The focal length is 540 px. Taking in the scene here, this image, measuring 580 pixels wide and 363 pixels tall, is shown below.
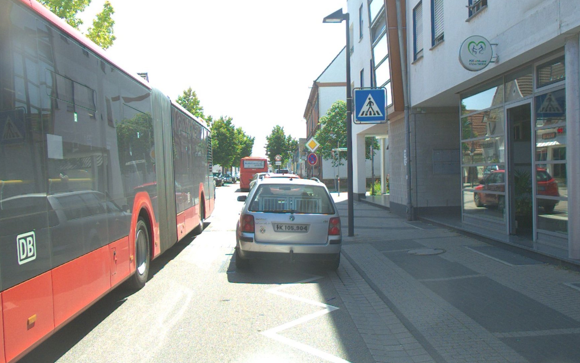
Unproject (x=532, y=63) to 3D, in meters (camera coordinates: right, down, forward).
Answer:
(4.26, -1.98, 9.46)

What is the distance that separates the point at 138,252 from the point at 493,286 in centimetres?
463

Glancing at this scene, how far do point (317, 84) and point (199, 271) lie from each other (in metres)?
42.6

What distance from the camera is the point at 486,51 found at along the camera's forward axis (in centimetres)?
959

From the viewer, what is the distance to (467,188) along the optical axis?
12.8m

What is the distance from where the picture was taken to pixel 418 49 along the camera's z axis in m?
15.3

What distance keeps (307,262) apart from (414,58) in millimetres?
9133

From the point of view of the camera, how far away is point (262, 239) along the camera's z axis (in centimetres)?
799

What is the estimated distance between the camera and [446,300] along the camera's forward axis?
6438 mm

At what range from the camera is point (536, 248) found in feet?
28.8

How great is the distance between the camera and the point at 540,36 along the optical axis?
26.7 ft

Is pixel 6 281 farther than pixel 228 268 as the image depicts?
No

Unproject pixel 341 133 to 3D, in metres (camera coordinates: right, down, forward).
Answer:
(3.94, -3.51, 41.48)

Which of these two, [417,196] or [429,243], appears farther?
[417,196]

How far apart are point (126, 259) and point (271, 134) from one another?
44.8m

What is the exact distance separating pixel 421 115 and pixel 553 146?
21.6 ft

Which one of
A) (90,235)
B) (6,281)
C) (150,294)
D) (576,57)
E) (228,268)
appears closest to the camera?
(6,281)

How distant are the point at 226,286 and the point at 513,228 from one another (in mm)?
6059

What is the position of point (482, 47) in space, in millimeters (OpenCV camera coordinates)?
(3446, -2276, 9602)

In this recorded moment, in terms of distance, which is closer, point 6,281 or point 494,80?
point 6,281

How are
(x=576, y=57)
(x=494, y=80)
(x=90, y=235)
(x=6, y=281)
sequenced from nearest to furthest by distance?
1. (x=6, y=281)
2. (x=90, y=235)
3. (x=576, y=57)
4. (x=494, y=80)

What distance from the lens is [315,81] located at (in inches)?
1970

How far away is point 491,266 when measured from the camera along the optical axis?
8232 millimetres
